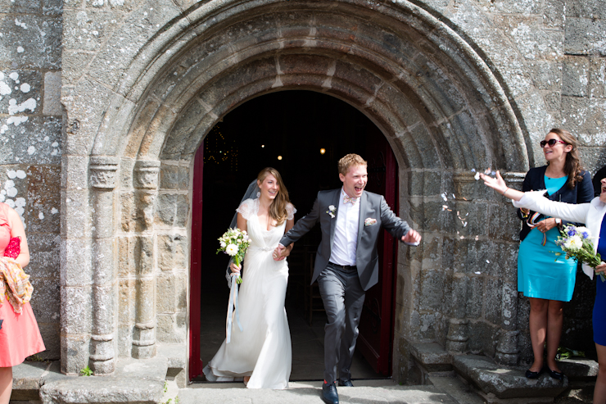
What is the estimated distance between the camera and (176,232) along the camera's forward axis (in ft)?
12.4

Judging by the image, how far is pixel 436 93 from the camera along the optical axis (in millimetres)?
3883

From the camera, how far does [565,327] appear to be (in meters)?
4.01

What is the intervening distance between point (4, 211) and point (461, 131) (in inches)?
127

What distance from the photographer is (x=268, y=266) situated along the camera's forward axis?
4129 millimetres

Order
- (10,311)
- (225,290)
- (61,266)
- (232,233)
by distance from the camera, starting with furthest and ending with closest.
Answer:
1. (225,290)
2. (232,233)
3. (61,266)
4. (10,311)

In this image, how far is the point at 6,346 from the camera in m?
2.73

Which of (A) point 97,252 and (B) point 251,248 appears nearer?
(A) point 97,252

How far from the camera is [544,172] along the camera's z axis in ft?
11.6

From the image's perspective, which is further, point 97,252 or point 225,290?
point 225,290

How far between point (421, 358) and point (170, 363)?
6.33ft

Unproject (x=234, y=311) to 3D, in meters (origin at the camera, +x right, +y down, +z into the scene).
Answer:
(-0.59, 0.94, 4.20)

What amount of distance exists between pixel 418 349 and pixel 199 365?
6.08 ft

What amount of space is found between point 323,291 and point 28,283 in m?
1.98

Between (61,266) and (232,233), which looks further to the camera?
(232,233)

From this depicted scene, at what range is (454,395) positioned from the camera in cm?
364

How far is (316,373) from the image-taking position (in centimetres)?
452

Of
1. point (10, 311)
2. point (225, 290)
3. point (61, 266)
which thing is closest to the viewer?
point (10, 311)

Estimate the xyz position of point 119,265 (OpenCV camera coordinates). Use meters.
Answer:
(-1.32, 0.46, 3.51)

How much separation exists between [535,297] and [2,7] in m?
4.22

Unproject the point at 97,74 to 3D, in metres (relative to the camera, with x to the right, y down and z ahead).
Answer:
(-1.35, -0.84, 3.21)

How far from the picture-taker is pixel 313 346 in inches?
206

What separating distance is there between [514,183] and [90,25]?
3135 mm
